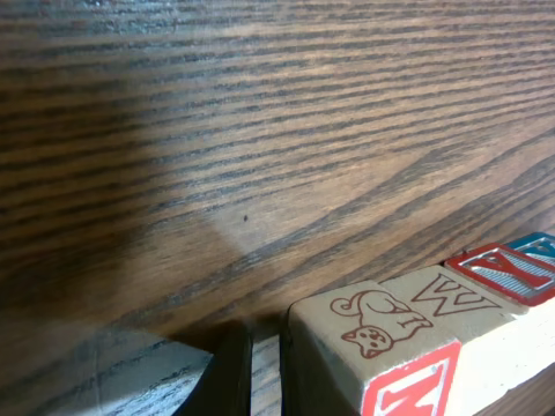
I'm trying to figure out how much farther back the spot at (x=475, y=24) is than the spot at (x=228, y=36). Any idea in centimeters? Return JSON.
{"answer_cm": 3.1}
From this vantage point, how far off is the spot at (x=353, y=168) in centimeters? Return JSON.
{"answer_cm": 9.7}
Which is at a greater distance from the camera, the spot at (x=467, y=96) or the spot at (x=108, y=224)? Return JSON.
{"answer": "spot at (x=467, y=96)"}
